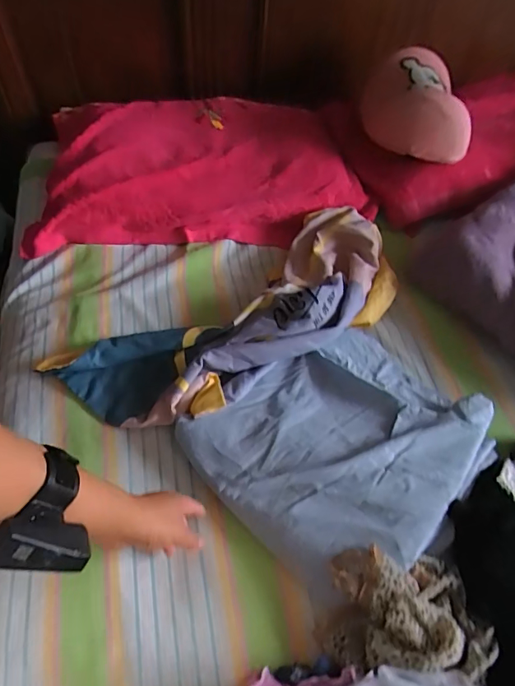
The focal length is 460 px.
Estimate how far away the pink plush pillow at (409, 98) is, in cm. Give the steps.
Edge pixels: (422, 46), (422, 160)
True size ≈ 23.5 cm
Size in pixels = 160 − 46 = 114 px
Depth = focal length × true size ÷ size in pixels = 460 × 23.5 ÷ 114 = 94.8 cm
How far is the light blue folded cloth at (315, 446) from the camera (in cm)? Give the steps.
Edge pixels: (267, 369), (435, 537)
True size ≈ 33.0 cm
Size in pixels = √((435 − 267)² + (537 − 369)²) = 238 px
Depth = focal length × true size ÷ size in pixels = 460 × 33.0 ÷ 238 = 63.8 cm
